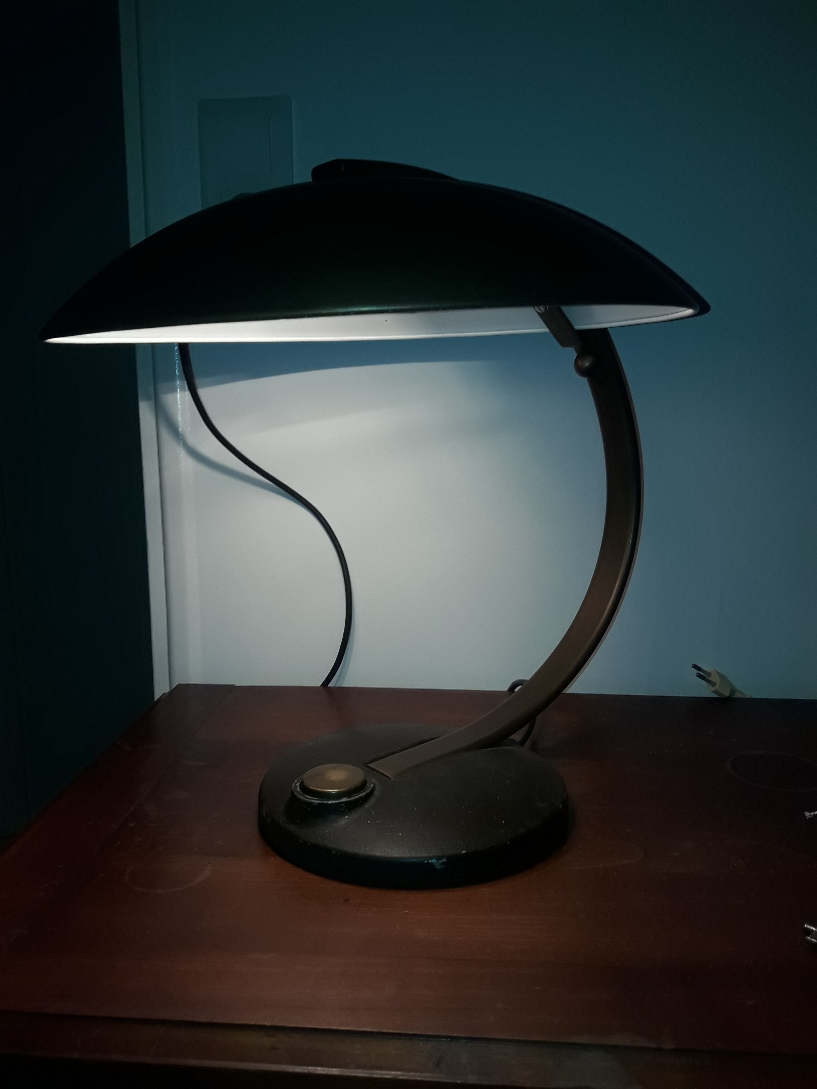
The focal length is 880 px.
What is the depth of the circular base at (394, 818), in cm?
59.2
